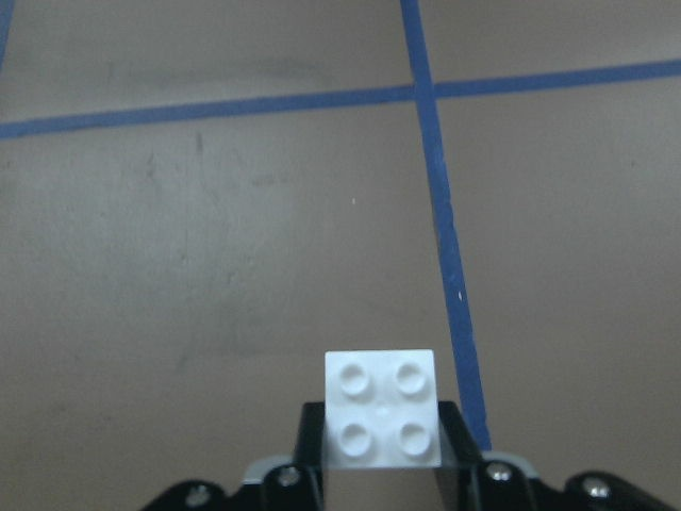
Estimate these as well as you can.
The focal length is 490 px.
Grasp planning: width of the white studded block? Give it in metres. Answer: 0.031 m
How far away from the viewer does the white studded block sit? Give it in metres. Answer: 0.140 m
